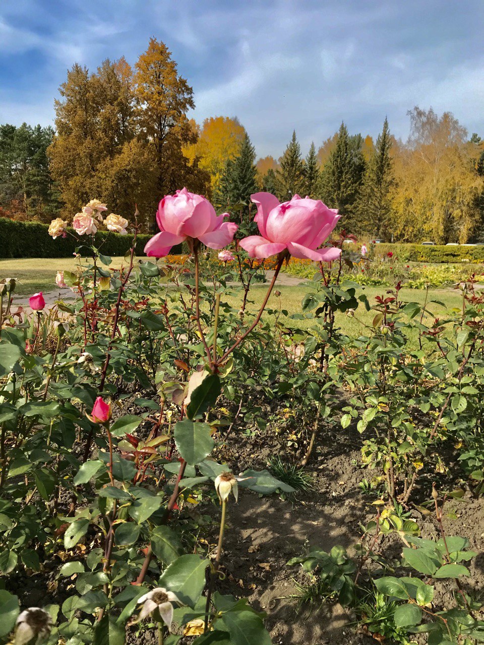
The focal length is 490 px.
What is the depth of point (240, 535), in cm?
114.2
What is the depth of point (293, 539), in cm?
113.5
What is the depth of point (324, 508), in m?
1.25
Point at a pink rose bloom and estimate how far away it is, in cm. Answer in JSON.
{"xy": [292, 228], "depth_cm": 62.3}
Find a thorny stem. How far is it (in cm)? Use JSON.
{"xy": [113, 334], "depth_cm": 109.0}
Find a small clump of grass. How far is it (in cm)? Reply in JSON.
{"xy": [291, 474], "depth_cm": 134.9}
